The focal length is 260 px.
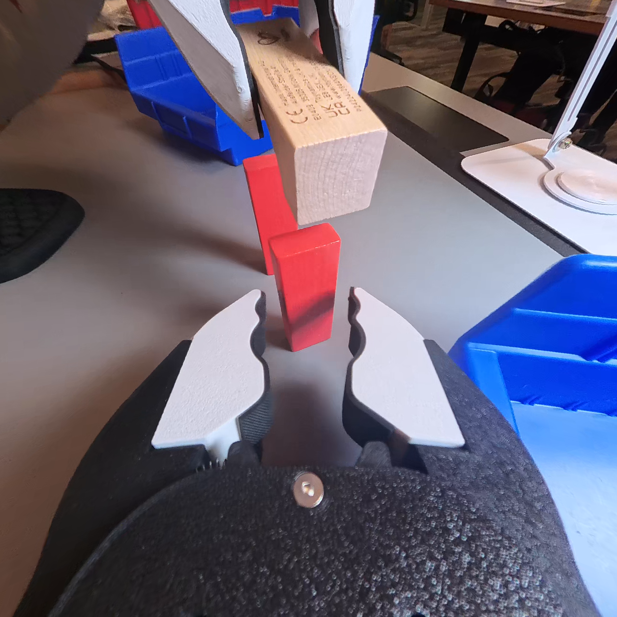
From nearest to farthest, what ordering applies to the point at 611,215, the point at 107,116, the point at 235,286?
the point at 235,286 < the point at 611,215 < the point at 107,116

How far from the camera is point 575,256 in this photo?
8.7 centimetres

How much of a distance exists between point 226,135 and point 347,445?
1.087ft

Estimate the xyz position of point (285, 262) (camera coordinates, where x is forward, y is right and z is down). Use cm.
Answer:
(11.0, -1.0, -2.0)

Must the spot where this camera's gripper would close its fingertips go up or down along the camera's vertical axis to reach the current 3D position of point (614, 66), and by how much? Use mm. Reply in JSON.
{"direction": "up", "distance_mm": 1066}

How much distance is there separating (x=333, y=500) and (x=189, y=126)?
1.300 ft

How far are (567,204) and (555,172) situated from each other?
55 mm

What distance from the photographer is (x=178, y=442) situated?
62 mm

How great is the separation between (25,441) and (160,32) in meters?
0.498

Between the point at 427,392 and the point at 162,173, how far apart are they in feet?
1.273

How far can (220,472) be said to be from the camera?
52 mm

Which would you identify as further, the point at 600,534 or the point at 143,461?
the point at 600,534

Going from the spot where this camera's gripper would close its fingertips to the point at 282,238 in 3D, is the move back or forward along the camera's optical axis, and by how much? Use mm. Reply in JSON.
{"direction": "back", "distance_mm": 31}

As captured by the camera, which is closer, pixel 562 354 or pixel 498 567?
pixel 498 567

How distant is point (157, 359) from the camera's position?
0.180 metres

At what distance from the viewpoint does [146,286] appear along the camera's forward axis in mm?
219

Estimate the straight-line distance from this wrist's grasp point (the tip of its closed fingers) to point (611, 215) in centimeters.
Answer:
32.5

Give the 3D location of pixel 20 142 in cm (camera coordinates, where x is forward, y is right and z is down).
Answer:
(38.9, -43.3, -24.9)

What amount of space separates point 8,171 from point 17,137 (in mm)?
120

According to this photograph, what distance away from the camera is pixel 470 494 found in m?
0.052

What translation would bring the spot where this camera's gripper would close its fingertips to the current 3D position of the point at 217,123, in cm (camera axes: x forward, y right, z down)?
(13.4, -9.8, -19.1)

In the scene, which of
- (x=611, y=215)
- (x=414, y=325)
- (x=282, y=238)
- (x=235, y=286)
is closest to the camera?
(x=282, y=238)

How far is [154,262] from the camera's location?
23.6 cm

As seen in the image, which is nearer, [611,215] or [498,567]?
[498,567]

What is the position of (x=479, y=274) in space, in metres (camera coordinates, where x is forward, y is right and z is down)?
(0.218, 0.144, -0.028)

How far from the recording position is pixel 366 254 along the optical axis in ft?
0.772

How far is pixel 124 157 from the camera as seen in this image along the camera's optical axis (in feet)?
1.160
